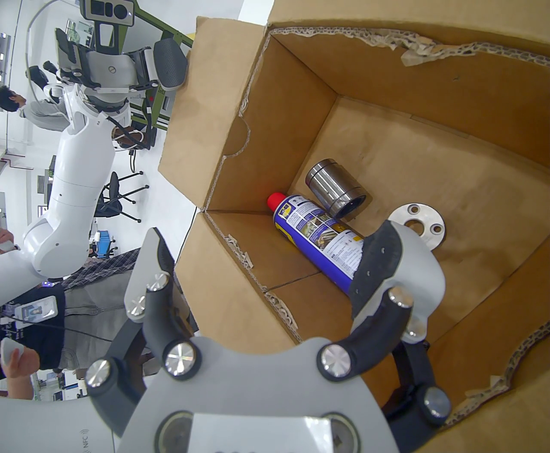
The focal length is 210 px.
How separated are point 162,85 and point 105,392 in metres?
0.322

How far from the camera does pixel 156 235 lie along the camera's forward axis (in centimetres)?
10.4

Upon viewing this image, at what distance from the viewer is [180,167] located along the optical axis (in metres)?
0.307

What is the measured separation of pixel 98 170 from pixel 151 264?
402 mm

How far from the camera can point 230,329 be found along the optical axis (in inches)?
8.98

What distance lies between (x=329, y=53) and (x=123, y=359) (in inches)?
10.27

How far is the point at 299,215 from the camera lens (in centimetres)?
28.3

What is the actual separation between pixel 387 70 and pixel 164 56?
0.874ft

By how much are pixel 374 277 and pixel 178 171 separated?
30.5 cm

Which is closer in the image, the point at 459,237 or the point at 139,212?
the point at 459,237

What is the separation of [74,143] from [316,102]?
15.76 inches

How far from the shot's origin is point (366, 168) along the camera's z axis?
0.277 meters

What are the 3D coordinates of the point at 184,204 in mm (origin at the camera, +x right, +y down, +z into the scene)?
(-799, -130, 2014)

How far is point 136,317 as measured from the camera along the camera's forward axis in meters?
0.075

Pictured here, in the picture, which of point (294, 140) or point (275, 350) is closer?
point (275, 350)

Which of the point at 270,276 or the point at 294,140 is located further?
the point at 294,140

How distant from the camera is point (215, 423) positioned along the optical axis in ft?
0.152

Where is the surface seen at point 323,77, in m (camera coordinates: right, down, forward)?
(0.074, -0.181, 0.255)

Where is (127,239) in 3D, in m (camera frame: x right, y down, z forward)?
(-2.284, 0.349, 3.333)

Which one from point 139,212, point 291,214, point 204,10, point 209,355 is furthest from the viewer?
point 139,212

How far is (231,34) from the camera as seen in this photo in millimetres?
221

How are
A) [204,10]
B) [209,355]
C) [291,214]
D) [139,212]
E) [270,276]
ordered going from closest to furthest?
[209,355], [270,276], [291,214], [204,10], [139,212]

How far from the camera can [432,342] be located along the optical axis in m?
0.221
